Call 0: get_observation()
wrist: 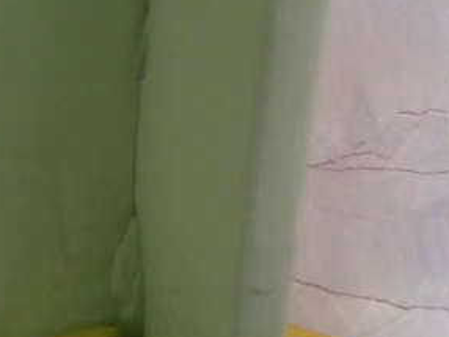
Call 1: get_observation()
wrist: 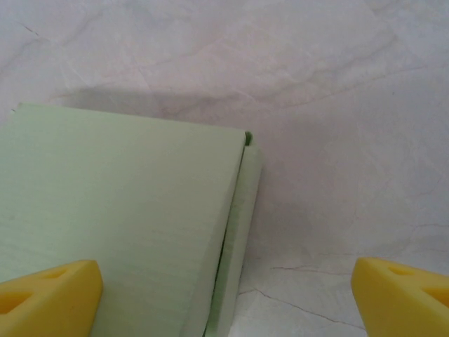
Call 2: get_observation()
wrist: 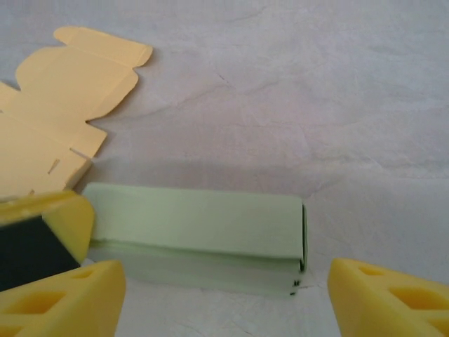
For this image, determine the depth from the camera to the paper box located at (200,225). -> 6.3 inches.
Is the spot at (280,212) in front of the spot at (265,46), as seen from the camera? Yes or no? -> Yes.
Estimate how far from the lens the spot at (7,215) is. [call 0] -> 3.2 inches.
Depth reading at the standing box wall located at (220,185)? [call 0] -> 2.5 inches.
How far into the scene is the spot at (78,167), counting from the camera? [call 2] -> 12.9 inches.
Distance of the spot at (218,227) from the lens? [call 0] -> 2.5 inches.
